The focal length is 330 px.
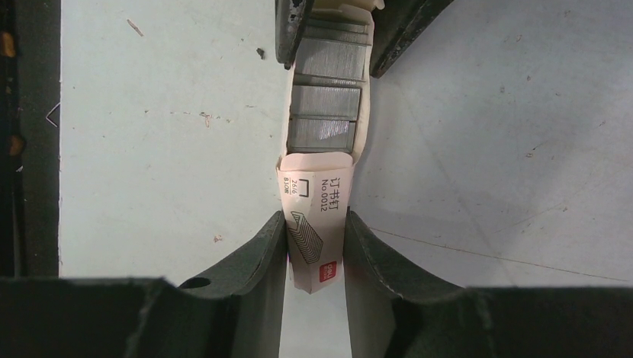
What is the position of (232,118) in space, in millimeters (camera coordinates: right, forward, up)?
(-34, 133, 25)

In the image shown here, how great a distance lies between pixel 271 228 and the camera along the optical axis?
4.52 inches

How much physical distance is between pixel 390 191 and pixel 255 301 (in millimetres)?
98

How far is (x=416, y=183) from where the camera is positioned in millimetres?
147

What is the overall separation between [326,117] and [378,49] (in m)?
0.030

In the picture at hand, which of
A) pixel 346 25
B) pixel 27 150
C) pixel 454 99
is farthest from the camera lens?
pixel 27 150

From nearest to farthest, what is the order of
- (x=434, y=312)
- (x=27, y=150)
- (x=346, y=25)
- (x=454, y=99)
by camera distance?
1. (x=434, y=312)
2. (x=346, y=25)
3. (x=454, y=99)
4. (x=27, y=150)

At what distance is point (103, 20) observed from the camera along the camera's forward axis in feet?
0.386

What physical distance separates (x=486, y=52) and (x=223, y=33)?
0.100 metres

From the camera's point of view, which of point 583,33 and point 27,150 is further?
point 27,150

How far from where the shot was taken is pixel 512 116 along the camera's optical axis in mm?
136

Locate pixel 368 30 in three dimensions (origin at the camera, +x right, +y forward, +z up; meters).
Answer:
(0.018, 0.113, 0.052)

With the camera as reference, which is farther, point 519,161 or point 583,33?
point 519,161

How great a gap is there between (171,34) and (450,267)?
163mm

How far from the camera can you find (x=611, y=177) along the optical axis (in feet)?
0.489

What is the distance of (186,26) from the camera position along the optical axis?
0.392ft

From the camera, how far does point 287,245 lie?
0.443 feet

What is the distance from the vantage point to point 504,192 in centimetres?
15.0

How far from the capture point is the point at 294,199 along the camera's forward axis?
0.411 feet

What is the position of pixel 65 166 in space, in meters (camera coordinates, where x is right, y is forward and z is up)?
(-0.107, 0.140, 0.005)

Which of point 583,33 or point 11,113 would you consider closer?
point 583,33

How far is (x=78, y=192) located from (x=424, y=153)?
153 millimetres

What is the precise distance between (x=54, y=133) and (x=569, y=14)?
221 mm
